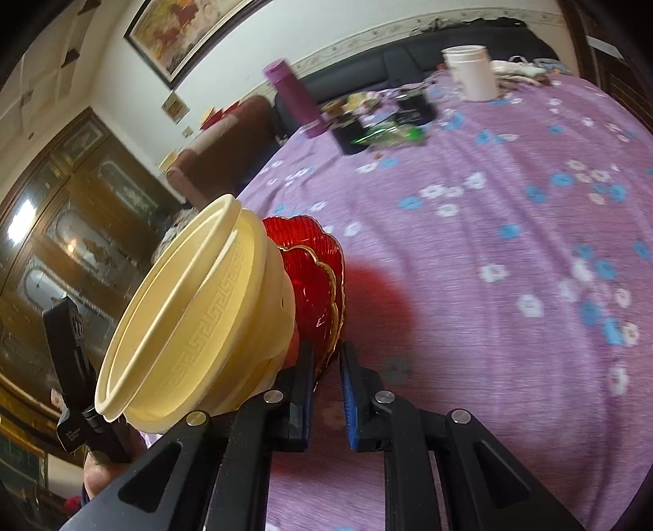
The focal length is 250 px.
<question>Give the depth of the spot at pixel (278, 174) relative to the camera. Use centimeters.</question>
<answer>Roughly 47.4 centimeters.</answer>
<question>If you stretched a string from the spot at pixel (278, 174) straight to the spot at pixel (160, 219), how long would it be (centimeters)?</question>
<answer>Roughly 315.4 centimeters.</answer>
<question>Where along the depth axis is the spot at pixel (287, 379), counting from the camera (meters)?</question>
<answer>Roughly 0.090 meters.</answer>
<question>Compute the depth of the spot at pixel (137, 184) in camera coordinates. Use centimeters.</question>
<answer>Roughly 240.0 centimeters.</answer>
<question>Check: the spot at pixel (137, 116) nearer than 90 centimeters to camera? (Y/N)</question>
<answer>N.</answer>
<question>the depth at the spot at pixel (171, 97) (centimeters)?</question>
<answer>Roughly 158.9 centimeters.</answer>
